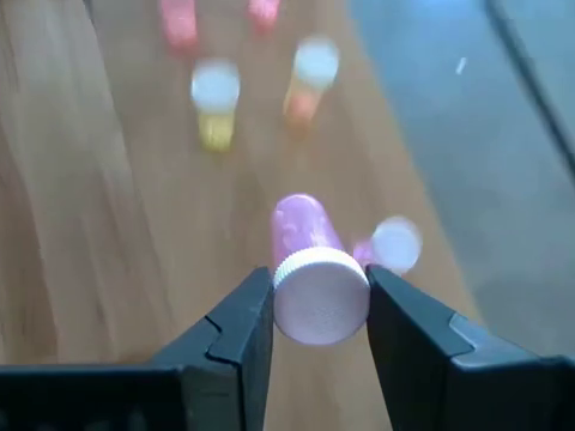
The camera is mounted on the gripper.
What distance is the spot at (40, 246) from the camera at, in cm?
37.3 cm
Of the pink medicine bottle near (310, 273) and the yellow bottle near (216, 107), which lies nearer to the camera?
the pink medicine bottle
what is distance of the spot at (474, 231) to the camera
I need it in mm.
1367 mm
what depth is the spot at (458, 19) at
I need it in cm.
163.0 cm
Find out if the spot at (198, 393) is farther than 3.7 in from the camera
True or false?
false
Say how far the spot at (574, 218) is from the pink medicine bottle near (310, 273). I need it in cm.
173.8 cm
